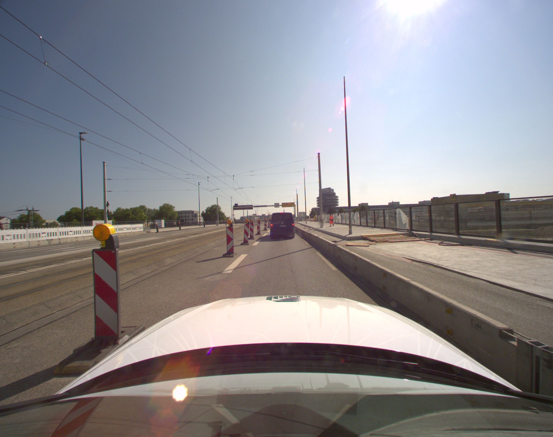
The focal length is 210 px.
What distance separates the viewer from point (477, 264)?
6531 mm

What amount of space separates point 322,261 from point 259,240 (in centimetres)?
777

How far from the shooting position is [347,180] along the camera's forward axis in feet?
52.2

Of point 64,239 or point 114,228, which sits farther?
point 114,228

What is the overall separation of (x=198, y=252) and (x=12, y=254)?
40.0 feet

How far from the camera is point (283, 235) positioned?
49.2 ft

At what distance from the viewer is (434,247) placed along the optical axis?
9.65 m

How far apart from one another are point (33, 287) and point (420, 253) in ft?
39.2

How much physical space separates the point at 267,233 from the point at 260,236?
146 inches

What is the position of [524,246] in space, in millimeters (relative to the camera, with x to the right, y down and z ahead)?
(9666, 1142, 8192)

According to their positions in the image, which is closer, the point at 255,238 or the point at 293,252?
the point at 293,252

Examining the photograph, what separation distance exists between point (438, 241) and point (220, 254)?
37.9 ft

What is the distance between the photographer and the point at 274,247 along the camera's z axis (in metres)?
10.7

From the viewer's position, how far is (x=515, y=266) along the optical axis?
20.2 ft

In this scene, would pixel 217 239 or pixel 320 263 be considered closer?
pixel 320 263

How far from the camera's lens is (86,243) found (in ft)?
60.1

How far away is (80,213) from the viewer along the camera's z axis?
2406 cm

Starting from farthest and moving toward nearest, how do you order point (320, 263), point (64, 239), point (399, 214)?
point (64, 239), point (399, 214), point (320, 263)

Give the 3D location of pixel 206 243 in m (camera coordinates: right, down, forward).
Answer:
(-4.11, 1.47, 11.55)

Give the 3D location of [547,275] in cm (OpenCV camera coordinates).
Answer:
(682, 147, 529)

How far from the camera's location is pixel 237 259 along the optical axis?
26.0ft

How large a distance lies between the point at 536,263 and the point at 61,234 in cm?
2975

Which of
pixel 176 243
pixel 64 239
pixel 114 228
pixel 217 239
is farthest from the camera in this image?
pixel 114 228
